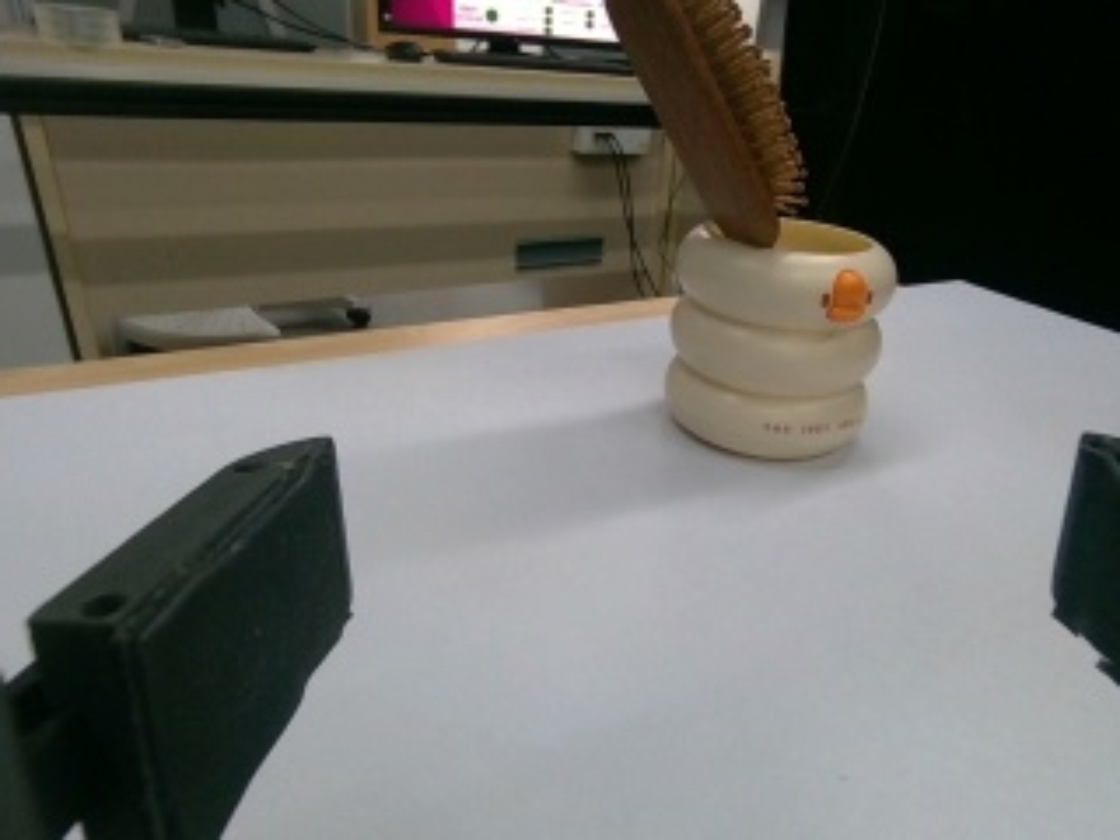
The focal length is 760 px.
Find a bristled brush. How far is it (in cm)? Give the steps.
Location: (701, 64)
Endpoints: (666, 134), (773, 81)
Size in the image = √((773 - 666)² + (134 - 81)²) = 119 px
Real size ≈ 4.8 cm
Depth = focal length · real size / size in the image = 760 · 4.8 / 119 = 30.7 cm
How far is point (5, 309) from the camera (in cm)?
116.9
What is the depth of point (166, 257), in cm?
128.8
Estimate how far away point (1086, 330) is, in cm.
60.2
